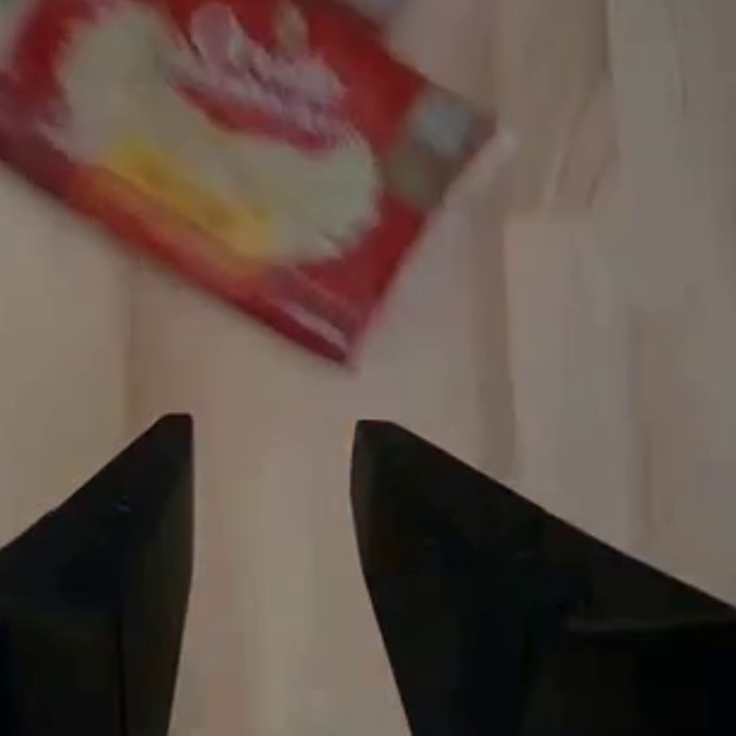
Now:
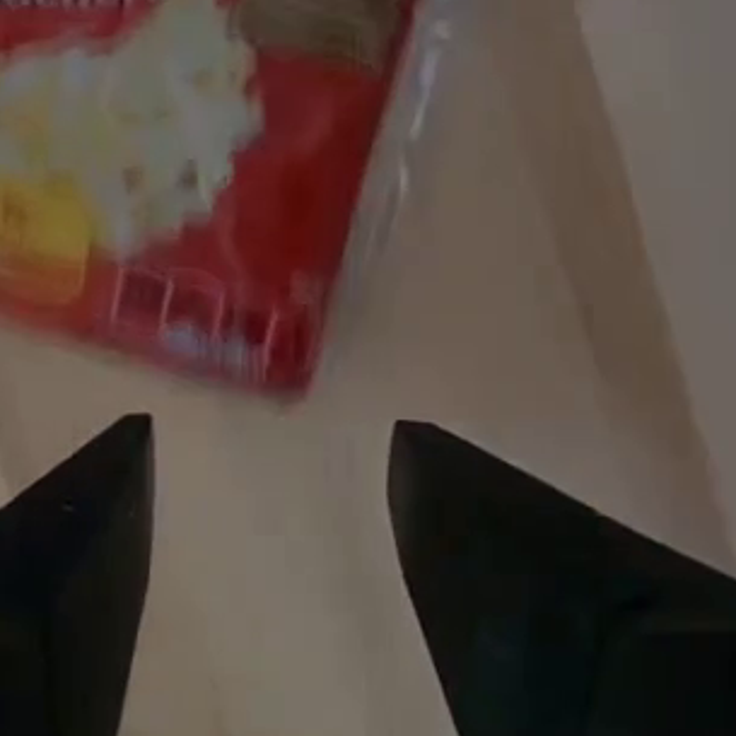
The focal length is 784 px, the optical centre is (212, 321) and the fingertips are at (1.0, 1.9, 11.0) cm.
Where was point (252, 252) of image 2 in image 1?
[353, 283]
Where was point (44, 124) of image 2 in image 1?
[259, 178]
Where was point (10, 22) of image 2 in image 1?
[256, 120]
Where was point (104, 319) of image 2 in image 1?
[263, 295]
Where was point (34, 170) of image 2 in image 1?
[246, 200]
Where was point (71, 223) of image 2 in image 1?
[258, 236]
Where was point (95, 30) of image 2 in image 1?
[304, 143]
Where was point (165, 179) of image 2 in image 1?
[317, 231]
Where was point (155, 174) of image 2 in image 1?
[313, 227]
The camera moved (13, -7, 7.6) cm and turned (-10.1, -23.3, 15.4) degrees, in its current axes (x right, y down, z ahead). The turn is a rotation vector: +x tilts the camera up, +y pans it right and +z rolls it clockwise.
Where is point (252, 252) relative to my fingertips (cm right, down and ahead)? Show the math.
In image 1: (353, 283)
Lens distortion: small
Without the rotation = (353, 283) rotated by (10.1, 23.3, -15.4) degrees = (697, 28)
Shift in x = 697 − 252 = 445 px
Pixels from centre = 697 − 212 = 485 px
Depth = (focal length × move right − pixels from centre × move ahead) ÷ shift = (784 × 13 − 485 × 7.6) ÷ 445 = (10192 − 3686) ÷ 445 = 6506 ÷ 445 = 14.6 cm
Right of the camera = (x − centre x) × depth ÷ focal length = (252 − 212) × 14.6 ÷ 784 = 0.7 cm
Down from the camera = (y − centre y) × depth ÷ focal length = (252 − 321) × 14.6 ÷ 784 = -1.3 cm
From the fingertips = (right, down, depth) − fingertips = (0.7, -1.3, 14.6) − (1.0, 1.9, 11.0) = (-0.3, -3.2, 3.6) cm
Is that point where the fingertips would close? no
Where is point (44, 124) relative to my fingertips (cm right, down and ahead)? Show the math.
In image 1: (259, 178)
Lens distortion: small
Without the rotation = (259, 178) rotated by (10.1, 23.3, -15.4) degrees = (546, -52)
Shift in x = 546 − 44 = 502 px
Pixels from centre = 546 − 212 = 334 px
Depth = (focal length × move right − pixels from centre × move ahead) ÷ shift = (784 × 13 − 334 × 7.6) ÷ 502 = (10192 − 2538.4) ÷ 502 = 7653.6 ÷ 502 = 15.2 cm
Right of the camera = (x − centre x) × depth ÷ focal length = (44 − 212) × 15.2 ÷ 784 = -3.3 cm
Down from the camera = (y − centre y) × depth ÷ focal length = (124 − 321) × 15.2 ÷ 784 = -3.8 cm
From the fingertips = (right, down, depth) − fingertips = (-3.3, -3.8, 15.2) − (1.0, 1.9, 11.0) = (-4.3, -5.7, 4.2) cm
Is that point where the fingertips would close? no
